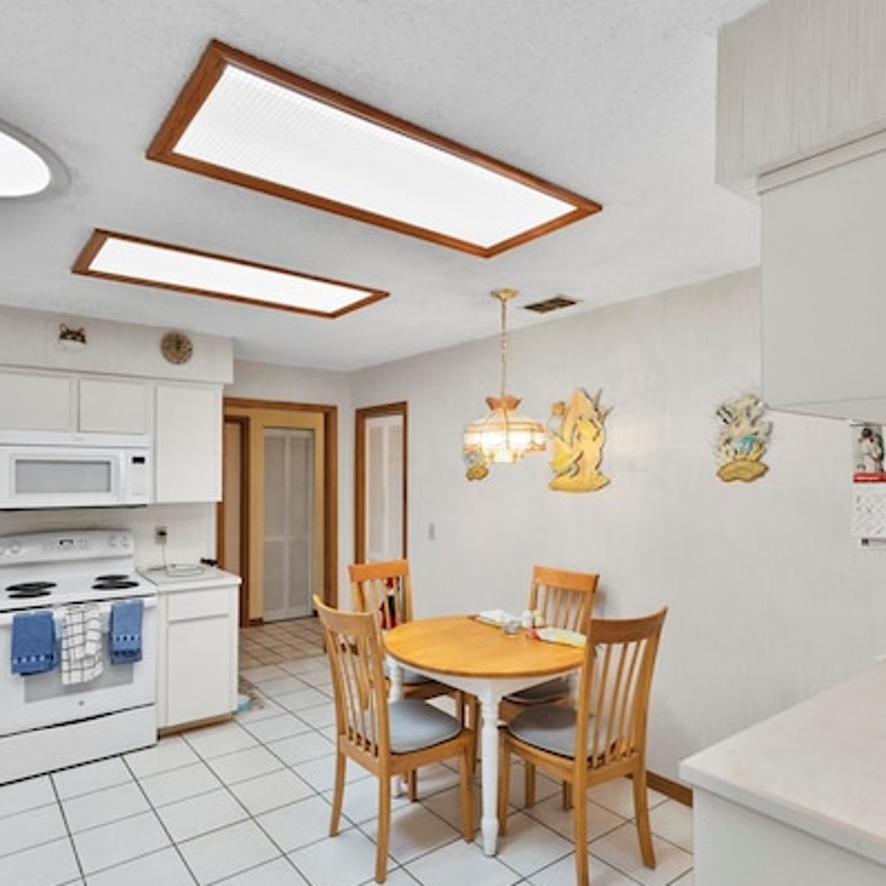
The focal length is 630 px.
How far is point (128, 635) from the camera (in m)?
3.301
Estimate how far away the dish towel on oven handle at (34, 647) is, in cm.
304.7
